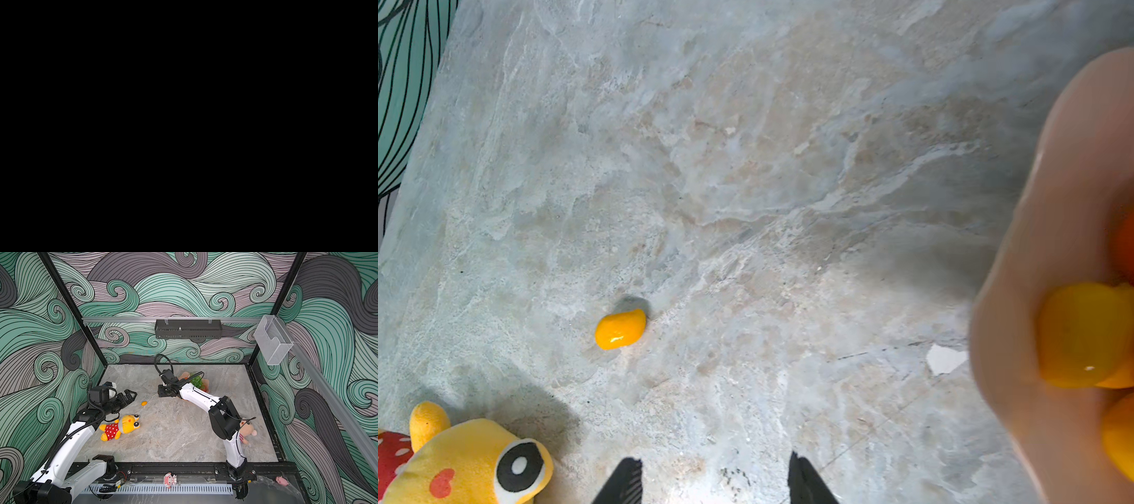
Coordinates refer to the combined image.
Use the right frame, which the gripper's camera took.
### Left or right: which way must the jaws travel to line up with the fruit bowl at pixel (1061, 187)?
Right for the fruit bowl at pixel (1061, 187).

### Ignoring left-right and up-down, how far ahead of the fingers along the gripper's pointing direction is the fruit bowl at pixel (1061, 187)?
7.7 centimetres.

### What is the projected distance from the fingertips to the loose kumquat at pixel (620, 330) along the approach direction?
About 14.2 centimetres along the axis.

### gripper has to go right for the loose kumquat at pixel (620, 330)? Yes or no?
no

